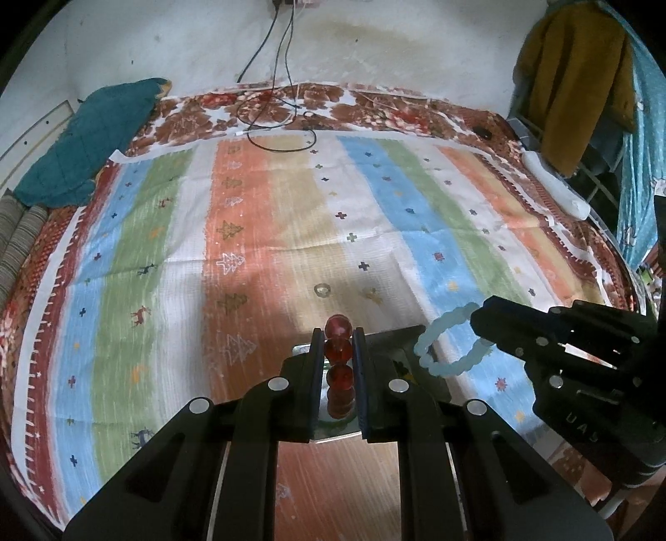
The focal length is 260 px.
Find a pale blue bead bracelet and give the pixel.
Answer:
(451, 341)

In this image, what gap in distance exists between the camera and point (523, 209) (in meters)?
0.602

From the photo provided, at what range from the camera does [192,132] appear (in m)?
0.573

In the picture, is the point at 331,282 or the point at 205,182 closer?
the point at 331,282

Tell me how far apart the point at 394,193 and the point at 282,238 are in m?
0.261

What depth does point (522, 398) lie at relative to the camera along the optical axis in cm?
26.7

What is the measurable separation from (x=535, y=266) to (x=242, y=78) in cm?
110.2

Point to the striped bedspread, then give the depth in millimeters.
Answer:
(258, 199), 433 millimeters

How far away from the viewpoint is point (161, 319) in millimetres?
270

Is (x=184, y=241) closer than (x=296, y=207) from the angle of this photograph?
Yes

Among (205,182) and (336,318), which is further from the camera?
(205,182)

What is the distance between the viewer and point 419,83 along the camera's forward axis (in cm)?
84.1

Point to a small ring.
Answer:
(322, 289)

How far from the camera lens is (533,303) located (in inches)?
15.04

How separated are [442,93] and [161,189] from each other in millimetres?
1166

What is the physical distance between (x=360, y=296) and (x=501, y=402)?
252mm

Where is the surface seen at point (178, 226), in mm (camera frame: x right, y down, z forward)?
(-268, -81, 367)

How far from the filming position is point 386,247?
0.402 meters

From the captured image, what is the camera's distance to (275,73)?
718 mm

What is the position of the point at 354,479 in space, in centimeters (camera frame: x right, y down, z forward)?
(1.7, 20.8, 19.8)
